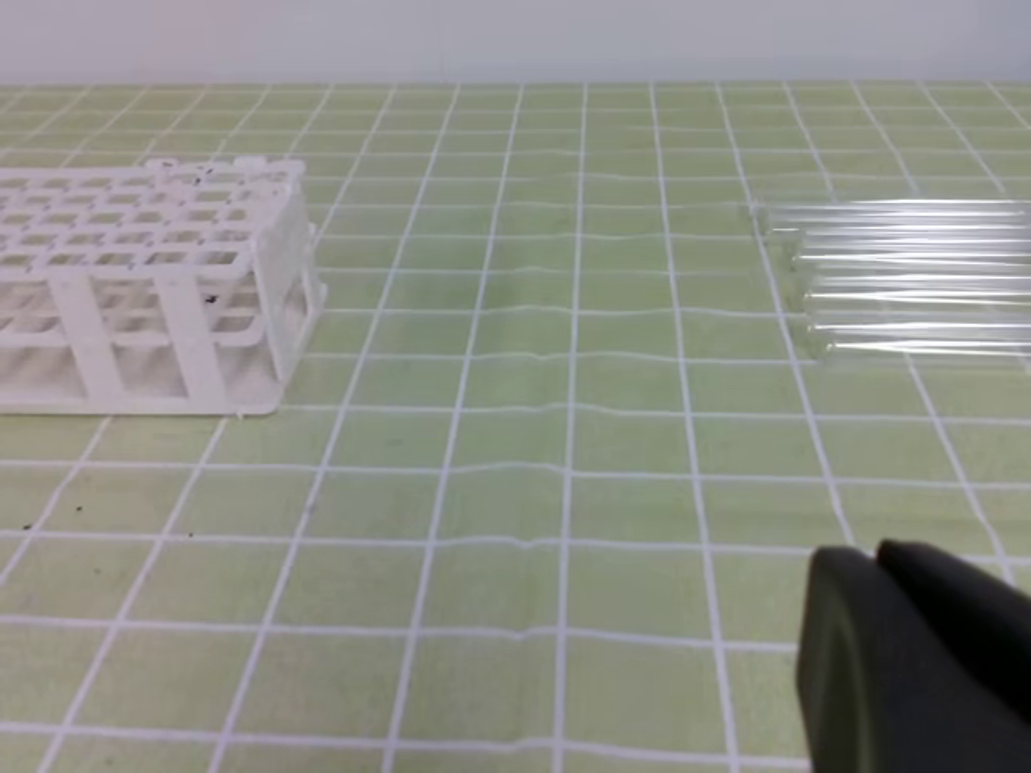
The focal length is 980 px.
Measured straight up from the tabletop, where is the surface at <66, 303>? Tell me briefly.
The surface at <66, 303> is 53 millimetres above the tabletop.
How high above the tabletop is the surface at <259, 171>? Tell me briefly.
Relative to the tabletop, the height of the surface at <259, 171> is 67 millimetres.
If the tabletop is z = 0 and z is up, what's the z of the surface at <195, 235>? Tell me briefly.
The surface at <195, 235> is 61 millimetres above the tabletop.
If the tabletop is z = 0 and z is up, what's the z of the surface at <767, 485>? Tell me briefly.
The surface at <767, 485> is 0 millimetres above the tabletop.
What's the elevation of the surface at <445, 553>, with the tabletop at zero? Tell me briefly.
Measured up from the tabletop, the surface at <445, 553> is at 0 millimetres.
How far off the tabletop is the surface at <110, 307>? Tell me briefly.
Relative to the tabletop, the height of the surface at <110, 307> is 47 millimetres.
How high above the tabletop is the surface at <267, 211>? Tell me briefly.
The surface at <267, 211> is 66 millimetres above the tabletop.
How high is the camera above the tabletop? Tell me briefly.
The camera is 230 millimetres above the tabletop.
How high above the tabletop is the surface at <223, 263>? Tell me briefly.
Measured up from the tabletop, the surface at <223, 263> is at 62 millimetres.
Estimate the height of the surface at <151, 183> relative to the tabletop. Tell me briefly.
The surface at <151, 183> is 66 millimetres above the tabletop.
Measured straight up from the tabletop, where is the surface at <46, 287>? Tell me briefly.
Relative to the tabletop, the height of the surface at <46, 287> is 55 millimetres.
